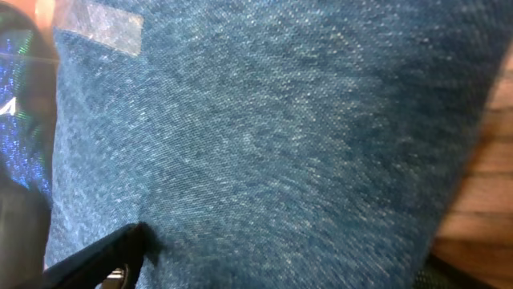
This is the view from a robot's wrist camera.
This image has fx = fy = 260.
The garment at column 271, row 136 closer than 69 millimetres to the fingertips? True or false?
true
